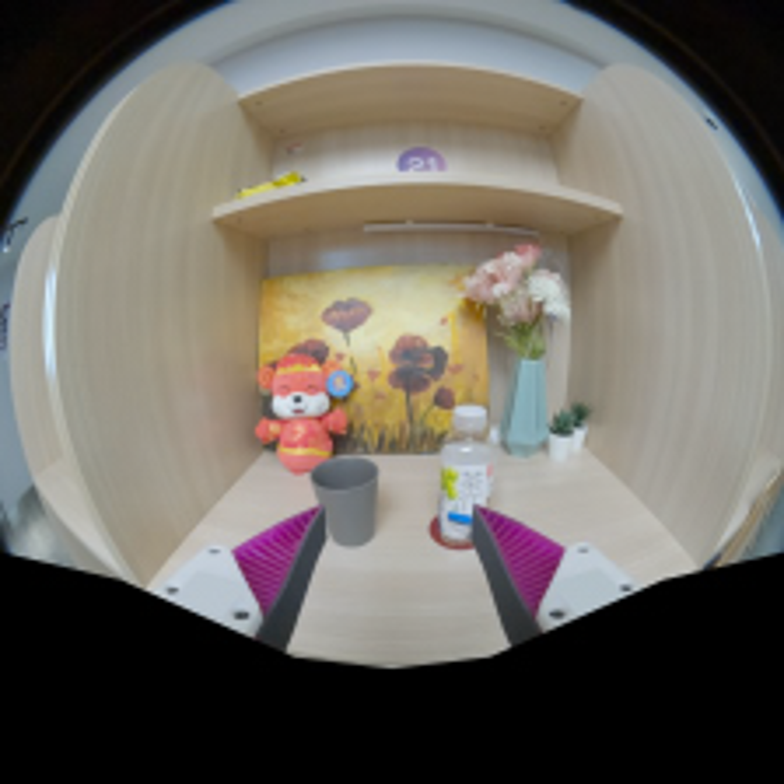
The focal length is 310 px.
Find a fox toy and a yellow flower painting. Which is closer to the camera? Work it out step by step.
Fox toy: at (299, 386), depth ≈ 54.6 cm
Yellow flower painting: at (411, 341), depth ≈ 62.4 cm
Depths: 54.6 < 62.4
Answer: fox toy
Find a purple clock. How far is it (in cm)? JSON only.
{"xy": [418, 159], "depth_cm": 58.1}
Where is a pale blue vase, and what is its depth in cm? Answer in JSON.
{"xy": [523, 425], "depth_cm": 56.7}
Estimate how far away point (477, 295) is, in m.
0.532
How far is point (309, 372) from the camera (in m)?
0.563
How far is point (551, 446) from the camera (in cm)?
56.8
